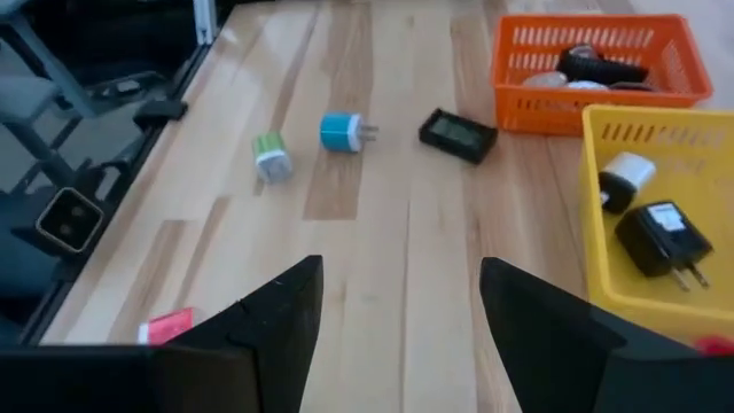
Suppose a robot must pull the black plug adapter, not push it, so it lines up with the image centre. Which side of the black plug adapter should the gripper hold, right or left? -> Left
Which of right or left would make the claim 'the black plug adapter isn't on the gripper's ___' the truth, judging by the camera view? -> Left
